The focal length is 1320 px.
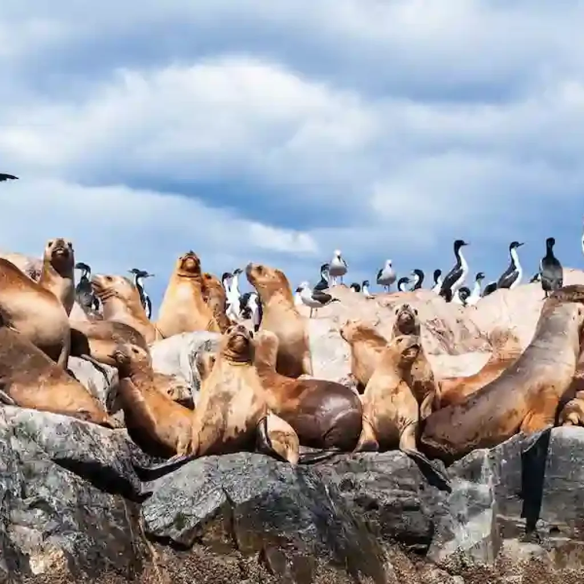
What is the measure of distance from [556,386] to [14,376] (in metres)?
3.89

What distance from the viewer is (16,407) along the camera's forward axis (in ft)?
25.2

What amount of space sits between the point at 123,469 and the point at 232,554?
34.5 inches

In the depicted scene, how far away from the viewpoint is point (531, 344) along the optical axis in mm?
10070

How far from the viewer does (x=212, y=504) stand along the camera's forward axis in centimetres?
745

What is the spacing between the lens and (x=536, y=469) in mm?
8852

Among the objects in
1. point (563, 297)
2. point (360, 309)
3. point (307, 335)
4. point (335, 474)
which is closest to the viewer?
point (335, 474)

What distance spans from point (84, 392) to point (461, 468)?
263 cm

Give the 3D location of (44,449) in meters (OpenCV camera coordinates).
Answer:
(-1.40, 0.89, 7.46)

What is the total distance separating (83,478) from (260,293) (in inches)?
219

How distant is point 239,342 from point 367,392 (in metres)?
1.30

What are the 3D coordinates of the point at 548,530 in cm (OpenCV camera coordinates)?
(172, 160, 884)

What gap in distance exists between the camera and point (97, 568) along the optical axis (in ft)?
23.0

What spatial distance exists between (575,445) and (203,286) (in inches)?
264

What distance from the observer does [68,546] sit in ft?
22.9

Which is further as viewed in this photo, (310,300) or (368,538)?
(310,300)

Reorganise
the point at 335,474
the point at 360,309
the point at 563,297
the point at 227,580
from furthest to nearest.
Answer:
the point at 360,309, the point at 563,297, the point at 335,474, the point at 227,580

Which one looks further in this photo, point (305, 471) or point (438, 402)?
point (438, 402)

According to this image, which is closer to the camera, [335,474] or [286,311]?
[335,474]

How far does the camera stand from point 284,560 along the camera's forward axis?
7387 mm

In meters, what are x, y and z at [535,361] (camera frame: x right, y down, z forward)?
(1.80, 0.52, 9.78)

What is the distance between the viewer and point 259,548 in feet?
24.3

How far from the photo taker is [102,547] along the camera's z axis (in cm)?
715
